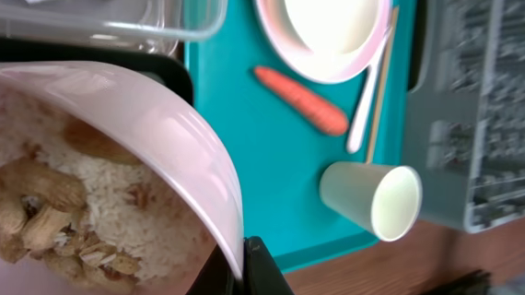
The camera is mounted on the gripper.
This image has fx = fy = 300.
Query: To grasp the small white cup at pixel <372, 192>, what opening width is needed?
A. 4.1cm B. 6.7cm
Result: B
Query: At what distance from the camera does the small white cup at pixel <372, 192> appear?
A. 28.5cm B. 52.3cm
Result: A
